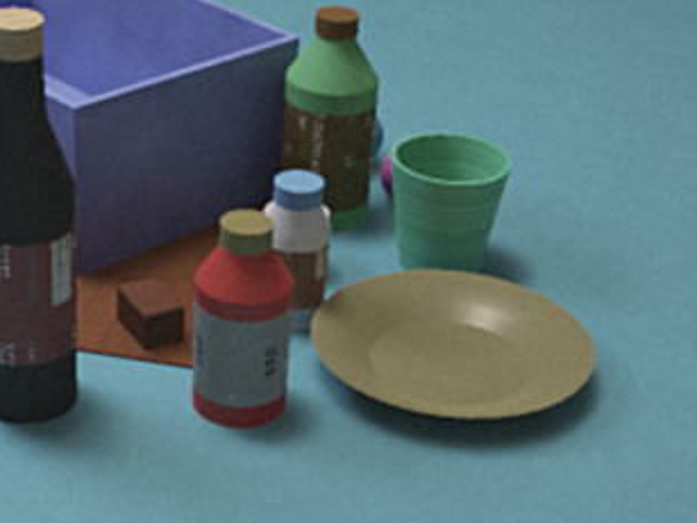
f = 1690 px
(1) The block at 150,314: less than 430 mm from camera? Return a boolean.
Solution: false
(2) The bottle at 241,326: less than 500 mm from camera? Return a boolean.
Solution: false
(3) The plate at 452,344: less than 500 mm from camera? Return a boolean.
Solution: false
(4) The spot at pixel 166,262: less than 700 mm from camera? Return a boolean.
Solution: false
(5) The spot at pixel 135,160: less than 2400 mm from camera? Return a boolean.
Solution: true
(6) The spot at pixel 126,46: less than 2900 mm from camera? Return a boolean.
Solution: true
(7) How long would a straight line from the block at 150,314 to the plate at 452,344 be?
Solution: 191 mm
